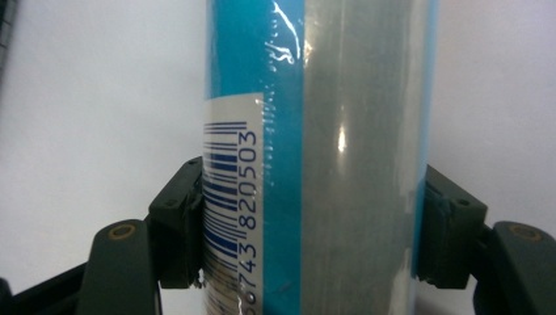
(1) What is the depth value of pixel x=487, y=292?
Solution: It's about 6.1 cm away.
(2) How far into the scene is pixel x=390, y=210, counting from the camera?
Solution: That's 5.1 cm.
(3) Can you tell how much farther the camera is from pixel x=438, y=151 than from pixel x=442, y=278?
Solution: Pixel x=438, y=151 sits 3.8 cm further back.
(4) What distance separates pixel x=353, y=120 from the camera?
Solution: It's 4.8 cm away.
